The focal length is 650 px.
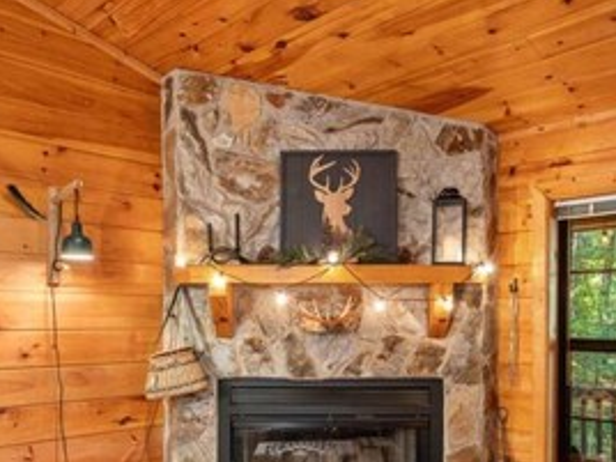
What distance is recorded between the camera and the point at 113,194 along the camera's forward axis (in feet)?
11.2

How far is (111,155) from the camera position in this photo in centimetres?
342

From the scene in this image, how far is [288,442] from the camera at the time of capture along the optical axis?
3276 millimetres

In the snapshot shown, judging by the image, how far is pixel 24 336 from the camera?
303 centimetres

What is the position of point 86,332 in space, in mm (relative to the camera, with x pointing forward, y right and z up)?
(3221, -1096, -514)

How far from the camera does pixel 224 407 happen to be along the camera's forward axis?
325cm

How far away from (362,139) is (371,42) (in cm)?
65

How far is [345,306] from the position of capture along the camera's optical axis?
3277 millimetres

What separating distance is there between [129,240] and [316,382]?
1.21 m

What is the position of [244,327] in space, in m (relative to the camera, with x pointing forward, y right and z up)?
(3.31, -0.32, -0.51)

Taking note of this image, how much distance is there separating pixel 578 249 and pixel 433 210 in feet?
2.59

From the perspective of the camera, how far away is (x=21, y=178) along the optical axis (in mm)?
3122

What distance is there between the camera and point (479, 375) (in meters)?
3.28

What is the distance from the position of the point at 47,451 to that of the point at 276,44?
2.17m

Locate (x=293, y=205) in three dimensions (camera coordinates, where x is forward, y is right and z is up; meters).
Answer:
(3.39, -0.07, 0.11)

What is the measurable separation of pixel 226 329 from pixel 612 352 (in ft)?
6.39

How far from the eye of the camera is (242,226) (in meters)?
3.38

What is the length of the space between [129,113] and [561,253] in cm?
235
